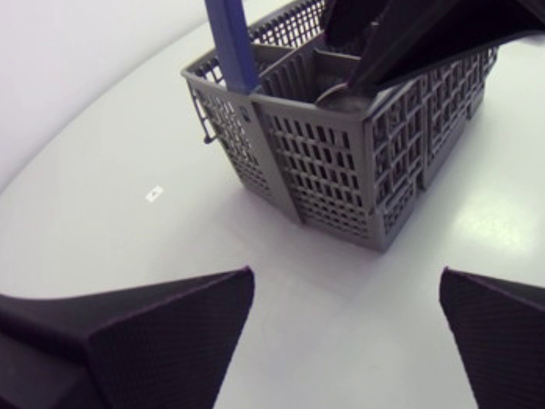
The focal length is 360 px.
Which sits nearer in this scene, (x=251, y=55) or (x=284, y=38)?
(x=251, y=55)

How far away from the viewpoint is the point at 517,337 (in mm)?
62

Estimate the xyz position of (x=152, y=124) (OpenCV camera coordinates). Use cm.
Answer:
(-16.1, -10.2, 44.4)

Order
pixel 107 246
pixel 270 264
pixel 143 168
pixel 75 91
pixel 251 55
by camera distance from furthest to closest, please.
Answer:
pixel 75 91, pixel 143 168, pixel 107 246, pixel 270 264, pixel 251 55

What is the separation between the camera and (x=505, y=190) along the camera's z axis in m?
0.223

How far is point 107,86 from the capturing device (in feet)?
2.026

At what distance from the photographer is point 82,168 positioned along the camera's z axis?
0.439m

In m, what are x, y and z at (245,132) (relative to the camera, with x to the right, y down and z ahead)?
(-0.017, -0.043, 0.209)

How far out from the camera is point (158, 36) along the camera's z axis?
2.131ft

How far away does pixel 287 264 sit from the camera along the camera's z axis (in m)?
0.247

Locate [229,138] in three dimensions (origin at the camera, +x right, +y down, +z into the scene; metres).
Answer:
(-0.031, -0.045, 0.244)

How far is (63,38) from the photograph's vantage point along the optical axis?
510 millimetres

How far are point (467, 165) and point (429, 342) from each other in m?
0.147

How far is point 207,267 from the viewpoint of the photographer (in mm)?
267

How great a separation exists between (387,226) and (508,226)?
9.0 centimetres

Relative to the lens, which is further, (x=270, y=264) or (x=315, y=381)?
(x=270, y=264)

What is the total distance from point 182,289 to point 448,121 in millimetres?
209

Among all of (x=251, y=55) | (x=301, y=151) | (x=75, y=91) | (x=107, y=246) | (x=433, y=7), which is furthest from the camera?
(x=75, y=91)

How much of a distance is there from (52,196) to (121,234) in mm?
190

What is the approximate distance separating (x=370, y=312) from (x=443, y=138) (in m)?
0.130

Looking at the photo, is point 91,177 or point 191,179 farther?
point 91,177

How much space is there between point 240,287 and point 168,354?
42 millimetres

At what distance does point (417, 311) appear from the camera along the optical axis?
7.65 inches
